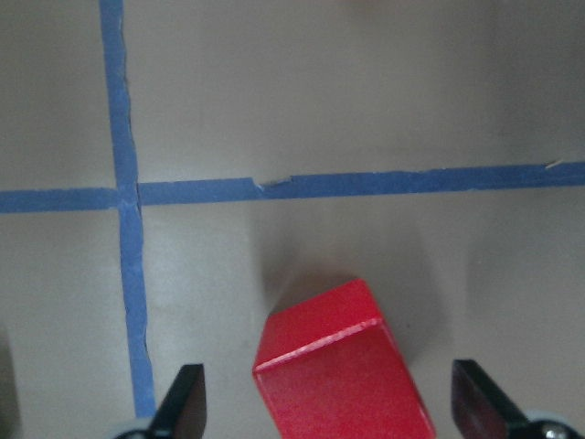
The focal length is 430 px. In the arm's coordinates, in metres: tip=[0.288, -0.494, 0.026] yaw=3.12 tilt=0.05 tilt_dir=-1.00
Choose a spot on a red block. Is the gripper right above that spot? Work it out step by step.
Red block: at (332, 377)
Where the gripper would land: (325, 372)
Gap right in the picture: about 0.002 m
Gap up in the picture: about 0.006 m
Picture right, in the arm's axes = (cos(yaw), sin(yaw)) = (cos(3.12), sin(3.12)) = (-1.000, 0.022)
Picture up, in the arm's axes = (-sin(yaw), cos(yaw)) = (-0.022, -1.000)
Move = gap right * picture right + gap up * picture up = 0.002 * (-1.000, 0.022) + 0.006 * (-0.022, -1.000) = (-0.002, -0.006) m
Goal = tip + move = (0.288, -0.494) + (-0.002, -0.006) = (0.286, -0.500) m
Length of the move = sqrt((-0.002)^2 + (-0.006)^2) = 0.006 m
Lined up (within 0.02 m)? 0.006 < 0.02, so yes
